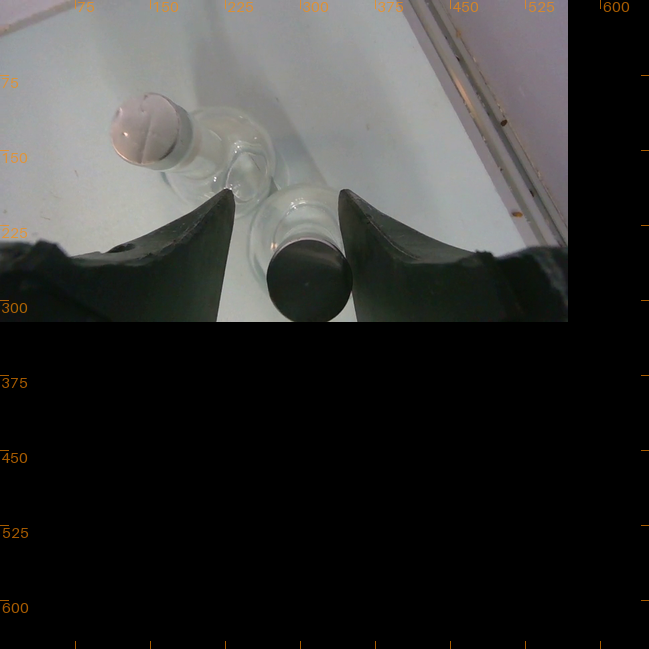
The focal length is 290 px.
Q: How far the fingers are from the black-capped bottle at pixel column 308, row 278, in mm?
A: 49 mm.
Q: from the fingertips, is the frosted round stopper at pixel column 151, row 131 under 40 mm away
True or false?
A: False.
